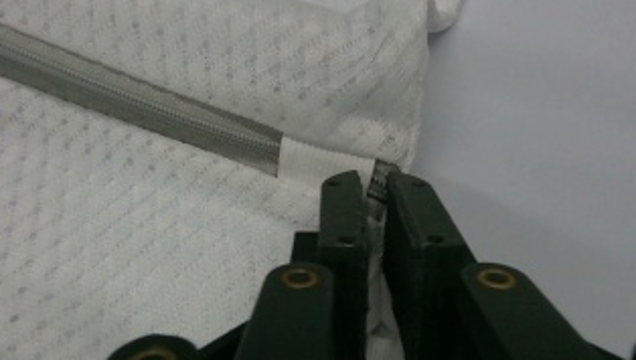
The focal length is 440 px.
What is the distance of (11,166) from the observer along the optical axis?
13.8 centimetres

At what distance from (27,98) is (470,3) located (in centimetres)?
15.4

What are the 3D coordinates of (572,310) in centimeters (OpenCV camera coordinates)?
(7.5, 3.8, 12.5)

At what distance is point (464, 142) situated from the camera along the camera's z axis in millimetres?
146

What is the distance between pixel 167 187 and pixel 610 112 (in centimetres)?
14.6

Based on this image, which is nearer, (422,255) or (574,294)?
(422,255)

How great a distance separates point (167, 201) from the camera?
0.435 feet

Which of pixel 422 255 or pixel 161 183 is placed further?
pixel 161 183

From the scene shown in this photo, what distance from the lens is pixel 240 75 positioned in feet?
0.406

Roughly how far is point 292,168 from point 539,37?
10.1 centimetres

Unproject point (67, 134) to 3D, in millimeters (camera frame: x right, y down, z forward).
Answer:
(-77, -14, 139)

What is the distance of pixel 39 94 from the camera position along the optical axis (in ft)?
0.464

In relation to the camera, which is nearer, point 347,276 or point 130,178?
point 347,276

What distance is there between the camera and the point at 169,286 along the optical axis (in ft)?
0.396

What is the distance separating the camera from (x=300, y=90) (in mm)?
118

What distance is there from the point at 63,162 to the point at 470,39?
0.463 feet

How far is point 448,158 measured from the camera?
14.5 cm

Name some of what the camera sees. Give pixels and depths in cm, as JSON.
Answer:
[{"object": "zipper", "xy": [110, 94], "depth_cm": 13.5}]
